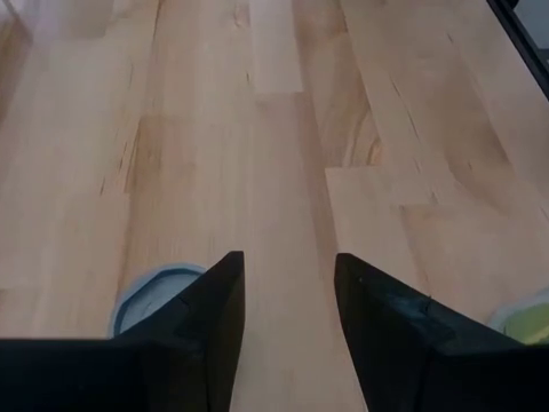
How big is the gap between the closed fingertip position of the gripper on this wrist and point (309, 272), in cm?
12.4

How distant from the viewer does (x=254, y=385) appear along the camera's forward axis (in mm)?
198

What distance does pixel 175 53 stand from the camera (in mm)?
335

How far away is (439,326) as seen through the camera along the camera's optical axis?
6.5 cm

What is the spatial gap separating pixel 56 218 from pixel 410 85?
296 mm

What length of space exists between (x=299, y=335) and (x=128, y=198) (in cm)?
14.7

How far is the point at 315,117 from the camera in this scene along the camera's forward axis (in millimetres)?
299

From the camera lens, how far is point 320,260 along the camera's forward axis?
0.236m

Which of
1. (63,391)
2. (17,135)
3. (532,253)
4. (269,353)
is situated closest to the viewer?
(63,391)

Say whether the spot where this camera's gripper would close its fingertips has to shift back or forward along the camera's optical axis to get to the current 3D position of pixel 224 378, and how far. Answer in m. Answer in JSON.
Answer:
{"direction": "back", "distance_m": 0.035}

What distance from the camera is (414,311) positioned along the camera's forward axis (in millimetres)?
70

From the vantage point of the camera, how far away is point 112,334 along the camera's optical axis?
0.177 m

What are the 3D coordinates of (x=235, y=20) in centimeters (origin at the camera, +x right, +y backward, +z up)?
(-3.9, -36.2, 18.2)

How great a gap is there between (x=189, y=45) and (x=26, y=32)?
0.522 ft

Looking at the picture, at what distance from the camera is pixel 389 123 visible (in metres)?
0.298

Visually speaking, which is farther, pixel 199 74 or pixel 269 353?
pixel 199 74

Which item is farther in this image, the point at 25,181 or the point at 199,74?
the point at 199,74

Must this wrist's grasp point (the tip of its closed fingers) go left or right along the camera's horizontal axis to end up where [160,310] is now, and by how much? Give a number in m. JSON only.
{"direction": "left", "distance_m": 0.028}

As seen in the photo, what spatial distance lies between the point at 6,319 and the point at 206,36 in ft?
0.926

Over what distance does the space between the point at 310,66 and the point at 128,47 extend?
16.8 centimetres

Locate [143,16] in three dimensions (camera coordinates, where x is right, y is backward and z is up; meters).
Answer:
(-0.130, -0.362, 0.188)

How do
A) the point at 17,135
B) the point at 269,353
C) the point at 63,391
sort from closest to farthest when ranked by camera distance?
the point at 63,391 < the point at 269,353 < the point at 17,135

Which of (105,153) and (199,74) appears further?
(199,74)

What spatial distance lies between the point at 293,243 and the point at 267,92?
0.140 m

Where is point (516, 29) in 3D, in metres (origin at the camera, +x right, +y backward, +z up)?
(0.234, -0.363, 0.171)

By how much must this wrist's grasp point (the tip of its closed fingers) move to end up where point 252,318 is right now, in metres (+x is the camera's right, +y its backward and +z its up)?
(-0.020, -0.106, -0.046)

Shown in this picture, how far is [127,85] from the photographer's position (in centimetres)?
31.3
